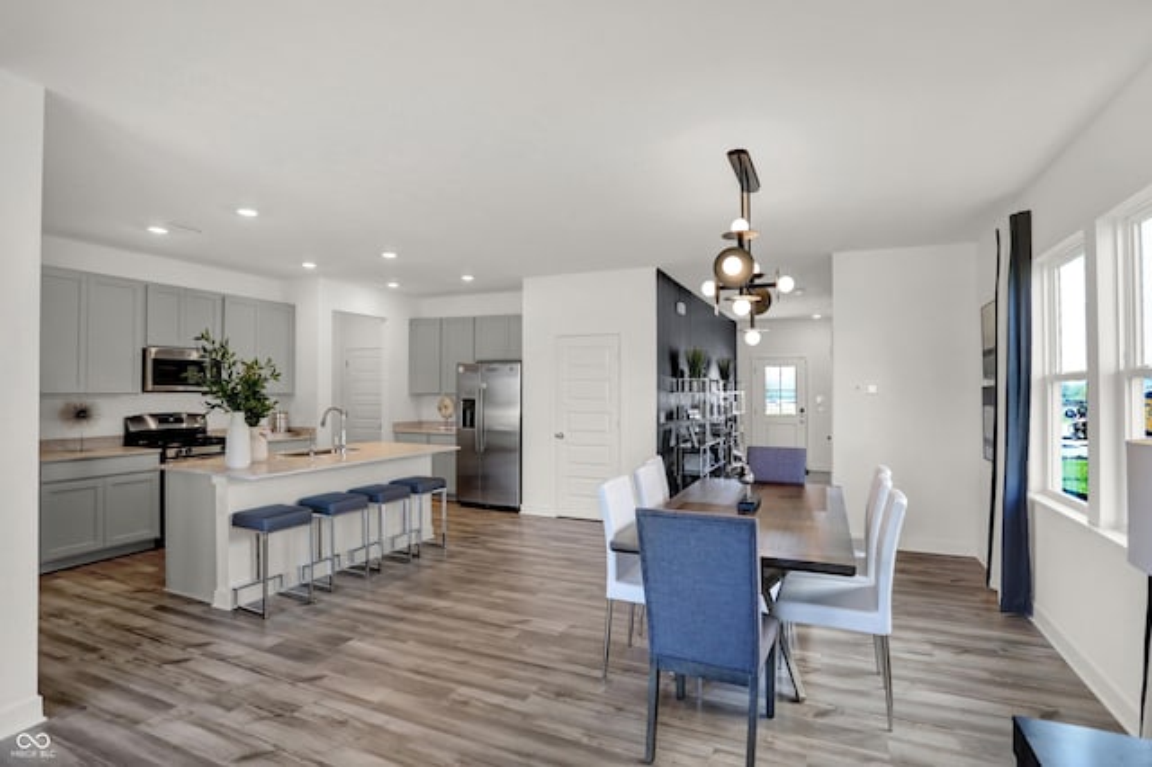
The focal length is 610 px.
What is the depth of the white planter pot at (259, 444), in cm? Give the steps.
Endpoints: (258, 426), (259, 462)
Real size: about 26.5 cm
Apparent size = sqrt((259 - 258)^2 + (462 - 426)^2) = 36 px
Depth = focal length * real size / apparent size = 610 * 26.5 / 36 = 449.0 cm
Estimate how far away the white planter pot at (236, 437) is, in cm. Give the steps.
Endpoints: (238, 412), (238, 469)
Real size: about 37.7 cm
Apparent size = 469 - 412 = 57 px
Depth = focal length * real size / apparent size = 610 * 37.7 / 57 = 403.5 cm
